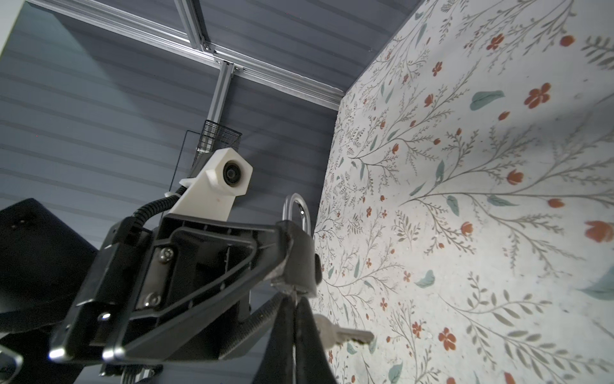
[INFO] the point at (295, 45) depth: 57.3cm
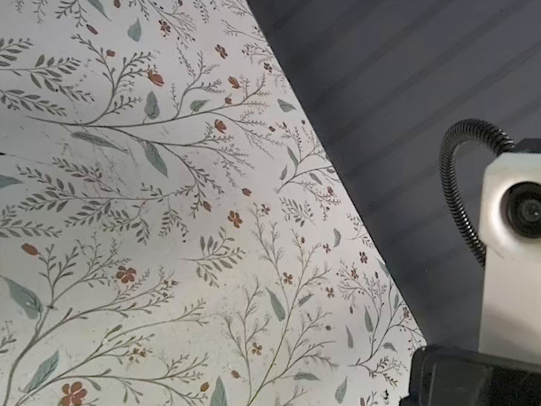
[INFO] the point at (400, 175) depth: 70.0cm
